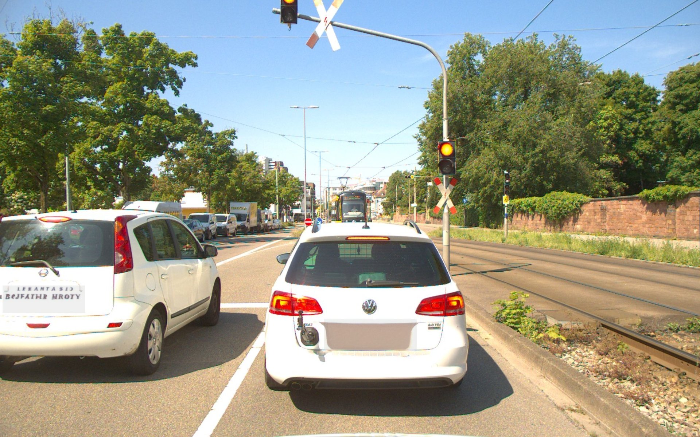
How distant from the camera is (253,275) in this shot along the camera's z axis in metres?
15.3

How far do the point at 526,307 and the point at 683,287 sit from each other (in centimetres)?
466

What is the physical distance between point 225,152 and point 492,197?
82.1 ft

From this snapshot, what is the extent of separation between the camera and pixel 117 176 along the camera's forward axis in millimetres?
36841

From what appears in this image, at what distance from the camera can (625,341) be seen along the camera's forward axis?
665 cm

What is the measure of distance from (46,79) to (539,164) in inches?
1587

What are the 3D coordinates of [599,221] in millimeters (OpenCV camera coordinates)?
(13961, 336, 33775)

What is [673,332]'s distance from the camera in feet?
25.4

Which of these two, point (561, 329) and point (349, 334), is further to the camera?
point (561, 329)

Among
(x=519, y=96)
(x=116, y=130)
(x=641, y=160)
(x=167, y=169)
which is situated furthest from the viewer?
(x=641, y=160)

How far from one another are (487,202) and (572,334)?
156ft

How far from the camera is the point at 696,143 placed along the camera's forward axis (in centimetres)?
7902

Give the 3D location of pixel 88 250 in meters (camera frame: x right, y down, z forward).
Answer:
(-2.63, 0.33, 5.79)

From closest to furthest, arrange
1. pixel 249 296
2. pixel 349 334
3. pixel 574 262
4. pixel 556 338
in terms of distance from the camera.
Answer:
pixel 349 334, pixel 556 338, pixel 249 296, pixel 574 262

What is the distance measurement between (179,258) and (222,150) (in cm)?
5152

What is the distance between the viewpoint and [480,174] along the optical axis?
172ft

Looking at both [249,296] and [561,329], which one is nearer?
[561,329]

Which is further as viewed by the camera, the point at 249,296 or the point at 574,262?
the point at 574,262

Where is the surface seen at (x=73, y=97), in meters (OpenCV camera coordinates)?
(-12.04, -4.81, 25.14)

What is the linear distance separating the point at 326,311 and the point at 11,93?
2185 centimetres

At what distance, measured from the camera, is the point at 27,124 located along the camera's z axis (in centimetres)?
2422

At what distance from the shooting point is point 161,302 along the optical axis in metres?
5.78

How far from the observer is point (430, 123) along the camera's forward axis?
58148 millimetres
